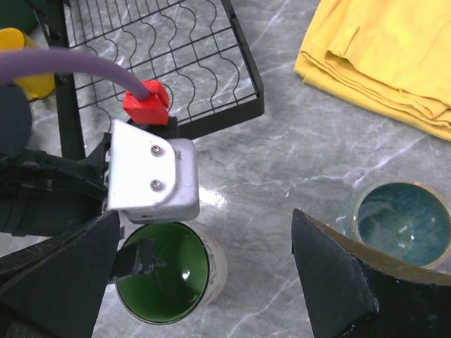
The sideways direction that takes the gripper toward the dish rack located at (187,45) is left.
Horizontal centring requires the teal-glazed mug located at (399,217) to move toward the left.
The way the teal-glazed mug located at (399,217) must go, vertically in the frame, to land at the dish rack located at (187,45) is up.
